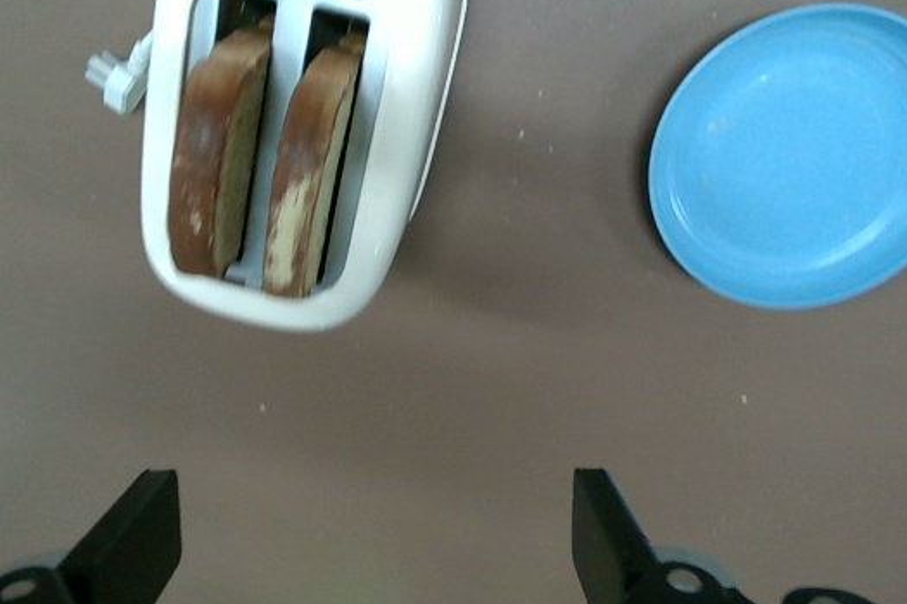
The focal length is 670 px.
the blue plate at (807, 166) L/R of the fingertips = right
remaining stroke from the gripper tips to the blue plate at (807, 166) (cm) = 29
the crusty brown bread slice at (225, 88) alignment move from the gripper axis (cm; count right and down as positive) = -7, -11
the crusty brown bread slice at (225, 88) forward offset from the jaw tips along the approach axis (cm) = 10
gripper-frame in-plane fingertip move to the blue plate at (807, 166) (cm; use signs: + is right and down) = 27, -8
